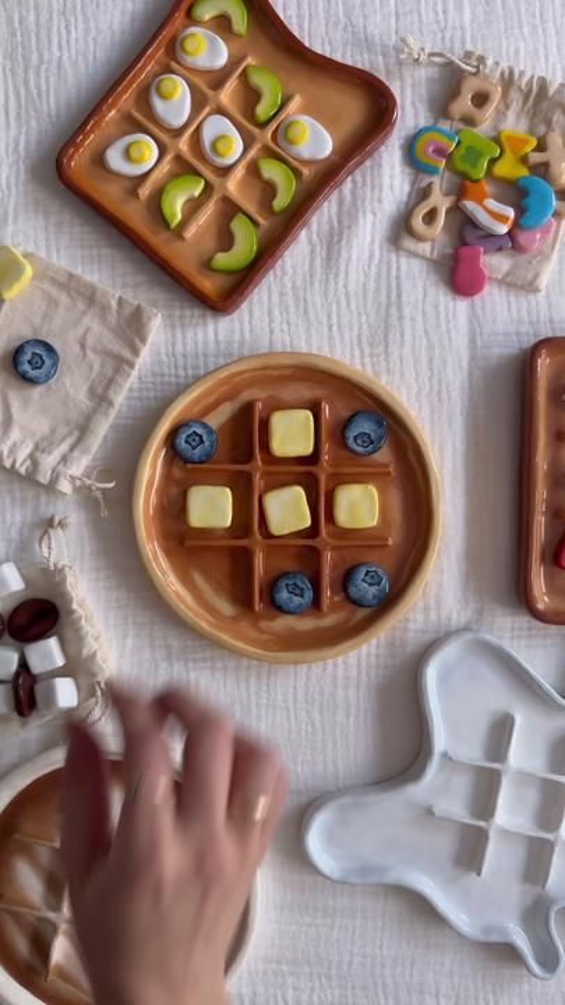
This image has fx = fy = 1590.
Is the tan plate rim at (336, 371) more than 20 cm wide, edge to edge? nope
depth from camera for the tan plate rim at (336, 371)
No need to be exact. around 77 cm
